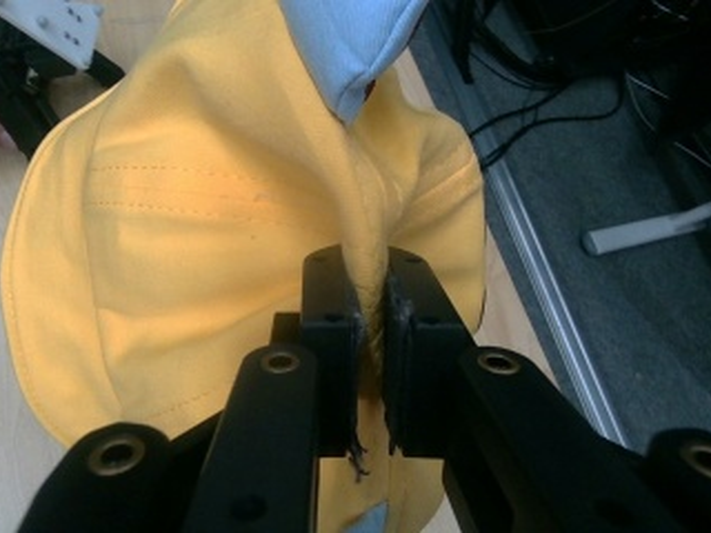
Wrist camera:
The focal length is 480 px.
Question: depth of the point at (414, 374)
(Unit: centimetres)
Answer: Looks like 8.0 cm.

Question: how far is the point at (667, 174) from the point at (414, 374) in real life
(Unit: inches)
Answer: I'd say 77.2 in.

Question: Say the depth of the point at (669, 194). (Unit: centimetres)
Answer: Its depth is about 168.4 cm.

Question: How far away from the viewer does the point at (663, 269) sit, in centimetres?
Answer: Maybe 154.9 cm.

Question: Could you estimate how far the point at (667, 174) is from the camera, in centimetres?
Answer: Close to 171.3 cm.

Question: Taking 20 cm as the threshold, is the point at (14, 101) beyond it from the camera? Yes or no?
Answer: Yes.

